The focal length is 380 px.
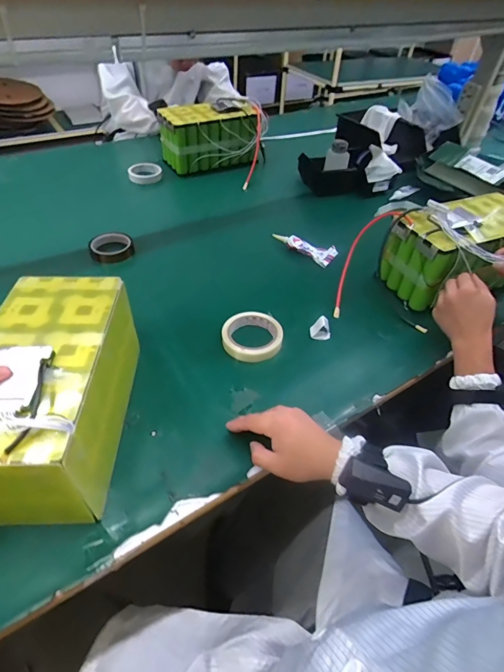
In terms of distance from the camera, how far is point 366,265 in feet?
2.31

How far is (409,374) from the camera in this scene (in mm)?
645

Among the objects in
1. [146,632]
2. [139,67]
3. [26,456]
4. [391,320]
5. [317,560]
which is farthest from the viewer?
[139,67]

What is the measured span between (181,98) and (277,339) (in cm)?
113.3

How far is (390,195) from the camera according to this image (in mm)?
1017

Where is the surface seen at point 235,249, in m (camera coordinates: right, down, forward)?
(-0.036, -0.189, 0.835)

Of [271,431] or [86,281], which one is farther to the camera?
[86,281]

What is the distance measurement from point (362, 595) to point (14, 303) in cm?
60.7

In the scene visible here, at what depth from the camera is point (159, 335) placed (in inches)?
26.25

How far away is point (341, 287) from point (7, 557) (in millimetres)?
610

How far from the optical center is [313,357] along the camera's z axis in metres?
0.67

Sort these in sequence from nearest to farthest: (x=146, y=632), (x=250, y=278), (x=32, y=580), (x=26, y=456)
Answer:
1. (x=26, y=456)
2. (x=32, y=580)
3. (x=146, y=632)
4. (x=250, y=278)

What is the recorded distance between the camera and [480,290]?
587mm

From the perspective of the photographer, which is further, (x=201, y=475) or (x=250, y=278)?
(x=250, y=278)

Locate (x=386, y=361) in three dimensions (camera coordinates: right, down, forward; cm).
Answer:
(23.3, 4.5, 66.2)

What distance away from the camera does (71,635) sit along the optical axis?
0.54 metres

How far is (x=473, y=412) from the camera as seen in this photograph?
1.885 feet

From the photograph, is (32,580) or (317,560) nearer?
(32,580)

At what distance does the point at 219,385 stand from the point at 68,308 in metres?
0.24

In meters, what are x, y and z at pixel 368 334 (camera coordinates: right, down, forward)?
(0.206, -0.002, 0.676)

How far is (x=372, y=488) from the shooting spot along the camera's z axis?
0.39m

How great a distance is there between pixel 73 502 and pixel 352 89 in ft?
7.02

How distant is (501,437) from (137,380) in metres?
0.54
